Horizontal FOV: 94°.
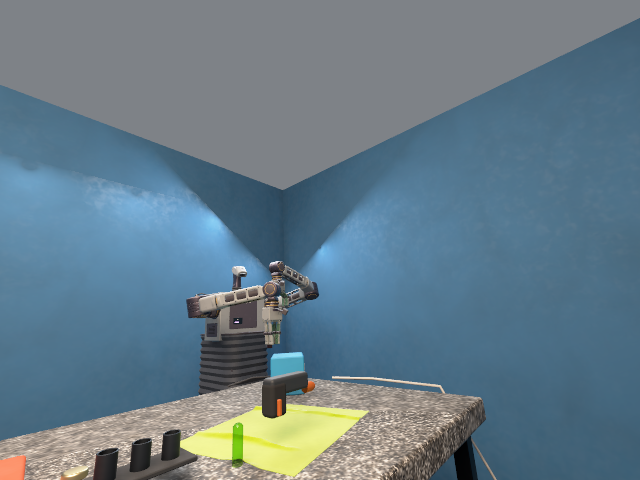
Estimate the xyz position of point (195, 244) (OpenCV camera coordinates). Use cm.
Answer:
(-107.1, 3.9, 256.5)

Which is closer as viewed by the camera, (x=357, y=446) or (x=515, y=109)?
(x=357, y=446)

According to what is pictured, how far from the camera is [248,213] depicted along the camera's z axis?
3064 mm

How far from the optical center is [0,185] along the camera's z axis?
1.75 meters

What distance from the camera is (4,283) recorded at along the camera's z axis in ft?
5.49

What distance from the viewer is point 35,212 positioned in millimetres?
1837

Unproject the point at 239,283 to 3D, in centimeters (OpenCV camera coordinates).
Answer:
(-55.3, 29.9, 204.8)

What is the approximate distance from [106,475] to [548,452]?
6.757 feet

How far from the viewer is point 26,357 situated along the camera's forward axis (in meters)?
1.68

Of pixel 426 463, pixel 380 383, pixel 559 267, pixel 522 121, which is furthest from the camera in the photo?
pixel 380 383

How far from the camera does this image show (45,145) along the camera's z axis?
194.4 centimetres

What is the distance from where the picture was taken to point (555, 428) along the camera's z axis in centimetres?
159.9

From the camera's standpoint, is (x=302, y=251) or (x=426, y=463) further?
(x=302, y=251)

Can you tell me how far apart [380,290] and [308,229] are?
105.6 cm

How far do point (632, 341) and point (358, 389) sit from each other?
1.38 m

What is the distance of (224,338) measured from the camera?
5.877 feet

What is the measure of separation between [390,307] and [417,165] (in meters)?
1.16

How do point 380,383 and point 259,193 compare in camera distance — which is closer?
point 380,383

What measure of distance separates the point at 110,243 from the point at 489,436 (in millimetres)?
2763

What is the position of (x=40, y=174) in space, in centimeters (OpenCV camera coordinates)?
(-177.6, -41.6, 189.4)

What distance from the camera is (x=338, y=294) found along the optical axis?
2718 mm

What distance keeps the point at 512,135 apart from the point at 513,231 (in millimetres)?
646

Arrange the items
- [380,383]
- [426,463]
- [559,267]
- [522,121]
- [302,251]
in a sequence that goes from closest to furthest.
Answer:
[426,463] < [559,267] < [522,121] < [380,383] < [302,251]
